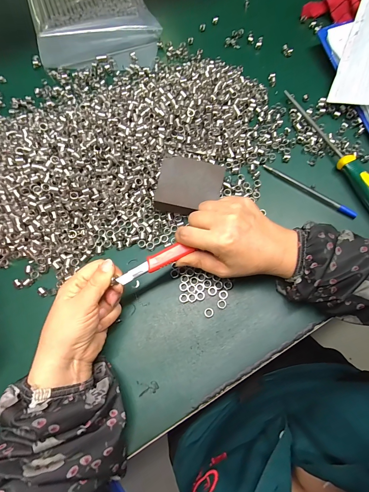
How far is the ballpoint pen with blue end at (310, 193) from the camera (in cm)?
36.0
